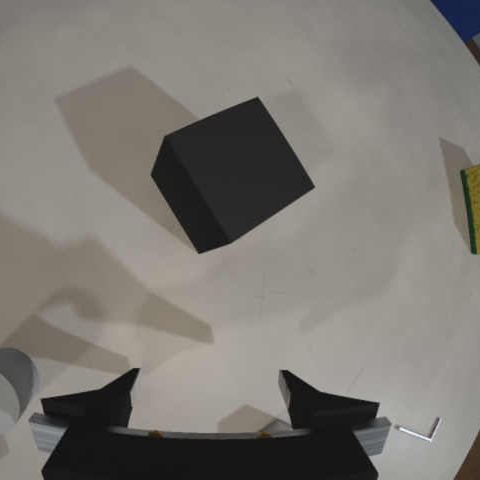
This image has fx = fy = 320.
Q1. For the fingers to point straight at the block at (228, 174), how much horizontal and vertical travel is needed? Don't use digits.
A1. eight millimetres to the right, ninety-two millimetres up

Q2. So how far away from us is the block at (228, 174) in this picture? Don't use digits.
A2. one hundred twenty millimetres

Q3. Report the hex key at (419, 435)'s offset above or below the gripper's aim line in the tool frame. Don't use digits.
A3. one hundred eight millimetres down

